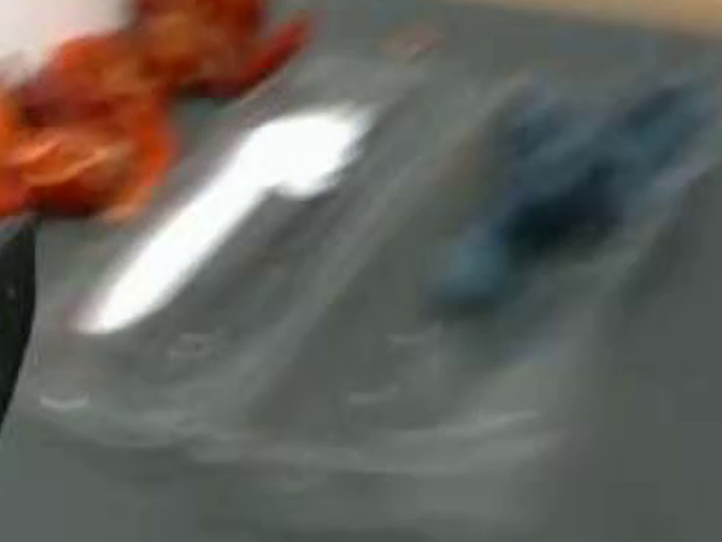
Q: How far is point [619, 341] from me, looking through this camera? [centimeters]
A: 29.5 centimeters
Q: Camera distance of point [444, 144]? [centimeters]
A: 39.8 centimeters
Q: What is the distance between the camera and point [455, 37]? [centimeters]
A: 48.2 centimeters
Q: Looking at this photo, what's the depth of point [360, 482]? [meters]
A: 0.260 meters
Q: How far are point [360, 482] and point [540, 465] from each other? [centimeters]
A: 5.2 centimeters
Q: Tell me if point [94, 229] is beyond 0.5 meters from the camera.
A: nope
